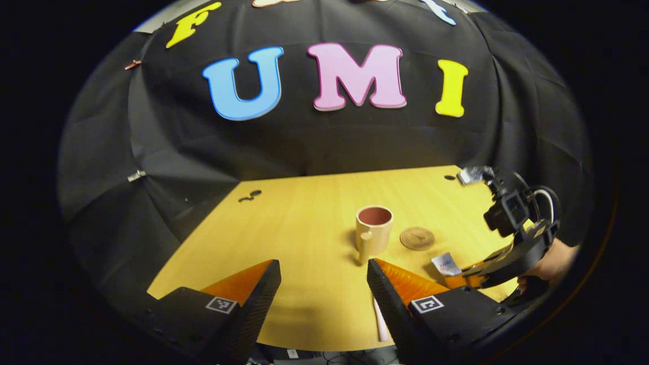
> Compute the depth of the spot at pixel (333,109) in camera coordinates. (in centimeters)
59.6 cm.
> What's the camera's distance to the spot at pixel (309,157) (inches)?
It's 27.8 in away.
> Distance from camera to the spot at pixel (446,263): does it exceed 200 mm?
yes
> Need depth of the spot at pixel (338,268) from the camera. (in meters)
Somewhere near 0.337 m.
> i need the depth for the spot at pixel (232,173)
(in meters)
The camera is 0.728 m from the spot at pixel (232,173).
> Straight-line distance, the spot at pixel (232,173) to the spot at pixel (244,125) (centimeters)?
Somewhere around 25.6 cm.
